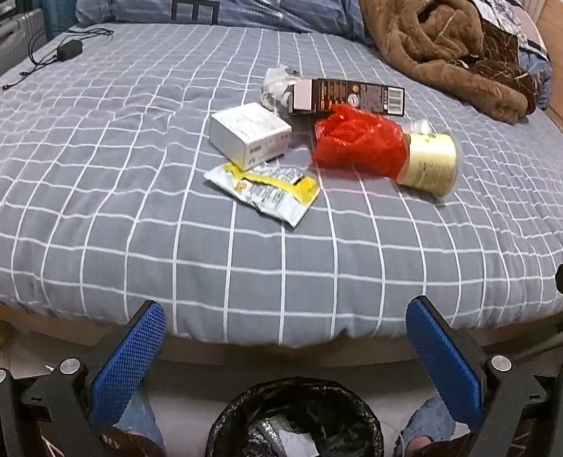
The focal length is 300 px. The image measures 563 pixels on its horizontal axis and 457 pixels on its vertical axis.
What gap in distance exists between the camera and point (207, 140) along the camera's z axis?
1.167 ft

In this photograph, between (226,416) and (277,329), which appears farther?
(226,416)

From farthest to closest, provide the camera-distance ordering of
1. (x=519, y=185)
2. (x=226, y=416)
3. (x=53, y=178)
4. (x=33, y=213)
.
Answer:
(x=519, y=185) > (x=226, y=416) > (x=53, y=178) > (x=33, y=213)

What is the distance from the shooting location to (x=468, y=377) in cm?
6.2

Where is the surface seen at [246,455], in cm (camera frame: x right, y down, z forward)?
(-7.8, 50.7, 52.4)

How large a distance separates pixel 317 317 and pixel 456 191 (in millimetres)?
277

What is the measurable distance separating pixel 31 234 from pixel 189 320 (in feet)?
0.632

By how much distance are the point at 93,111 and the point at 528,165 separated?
845mm

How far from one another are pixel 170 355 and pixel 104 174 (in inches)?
11.05

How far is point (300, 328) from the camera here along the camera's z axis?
25.4cm

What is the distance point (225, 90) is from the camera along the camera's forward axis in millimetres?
439

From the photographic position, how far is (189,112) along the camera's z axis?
389 millimetres

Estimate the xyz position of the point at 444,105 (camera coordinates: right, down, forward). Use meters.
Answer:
(0.386, -0.290, 0.591)

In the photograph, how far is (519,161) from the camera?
0.490 meters

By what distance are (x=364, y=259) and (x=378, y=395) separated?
57.2 cm

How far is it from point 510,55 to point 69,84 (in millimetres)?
1380

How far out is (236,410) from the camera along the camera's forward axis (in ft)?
1.299

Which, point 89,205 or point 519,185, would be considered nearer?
point 89,205

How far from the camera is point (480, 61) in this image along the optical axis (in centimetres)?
68.1

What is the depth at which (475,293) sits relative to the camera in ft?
0.942

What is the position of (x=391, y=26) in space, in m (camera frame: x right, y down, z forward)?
(0.320, -0.590, 0.689)

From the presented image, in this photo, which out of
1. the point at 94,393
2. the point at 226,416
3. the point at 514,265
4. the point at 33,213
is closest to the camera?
the point at 94,393
